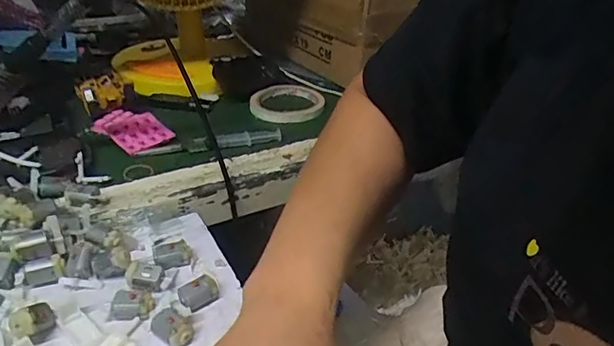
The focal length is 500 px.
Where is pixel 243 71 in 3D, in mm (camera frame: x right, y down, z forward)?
(-89, -141, 703)

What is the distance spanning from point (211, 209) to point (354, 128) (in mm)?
195

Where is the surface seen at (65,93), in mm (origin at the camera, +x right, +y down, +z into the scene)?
(-314, -104, 655)

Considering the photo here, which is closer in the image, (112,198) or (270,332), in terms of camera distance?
(270,332)

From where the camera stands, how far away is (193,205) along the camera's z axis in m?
0.48

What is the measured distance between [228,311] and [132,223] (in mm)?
131

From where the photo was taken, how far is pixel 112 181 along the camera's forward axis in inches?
20.08

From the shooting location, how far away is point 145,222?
0.45 m

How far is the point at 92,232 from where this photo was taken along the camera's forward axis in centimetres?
42.1

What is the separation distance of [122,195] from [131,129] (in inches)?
5.12

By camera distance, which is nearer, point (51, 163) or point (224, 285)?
point (224, 285)

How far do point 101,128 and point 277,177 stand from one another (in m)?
0.23

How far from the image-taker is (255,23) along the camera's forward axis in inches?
33.47

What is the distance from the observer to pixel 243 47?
0.91 metres

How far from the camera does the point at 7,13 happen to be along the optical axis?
0.77 meters

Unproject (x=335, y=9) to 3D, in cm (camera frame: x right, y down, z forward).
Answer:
(4.6, -26.1, 80.3)

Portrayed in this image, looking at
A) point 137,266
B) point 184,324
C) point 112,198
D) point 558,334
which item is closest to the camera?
point 558,334

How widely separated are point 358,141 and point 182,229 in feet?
0.62

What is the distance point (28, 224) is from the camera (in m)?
0.42

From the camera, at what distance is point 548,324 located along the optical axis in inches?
7.76

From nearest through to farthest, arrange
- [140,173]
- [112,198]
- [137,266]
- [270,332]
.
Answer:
1. [270,332]
2. [137,266]
3. [112,198]
4. [140,173]

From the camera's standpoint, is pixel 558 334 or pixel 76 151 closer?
pixel 558 334

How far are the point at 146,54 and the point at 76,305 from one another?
0.47m
